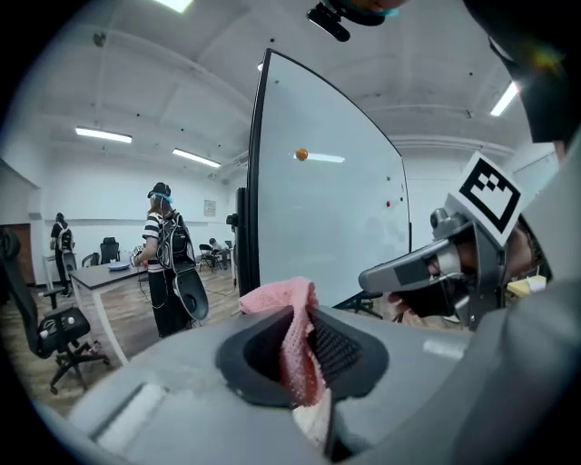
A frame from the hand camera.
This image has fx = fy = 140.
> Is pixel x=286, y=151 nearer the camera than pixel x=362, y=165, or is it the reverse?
pixel x=286, y=151
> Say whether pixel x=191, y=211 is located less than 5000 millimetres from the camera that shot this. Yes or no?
yes
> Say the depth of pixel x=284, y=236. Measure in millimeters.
approximately 309 millimetres
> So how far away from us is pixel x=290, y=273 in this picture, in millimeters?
approximately 322 millimetres
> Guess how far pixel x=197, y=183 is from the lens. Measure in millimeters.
approximately 3616 millimetres
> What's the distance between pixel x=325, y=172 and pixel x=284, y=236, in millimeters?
approximately 237 millimetres
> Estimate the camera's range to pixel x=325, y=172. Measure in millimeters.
approximately 382 millimetres
